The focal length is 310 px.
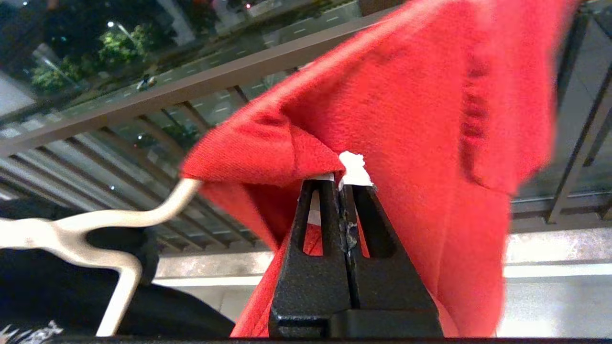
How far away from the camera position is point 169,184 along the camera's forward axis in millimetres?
932

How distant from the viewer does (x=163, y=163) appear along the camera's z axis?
2.786ft

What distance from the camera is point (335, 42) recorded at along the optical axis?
50.2cm
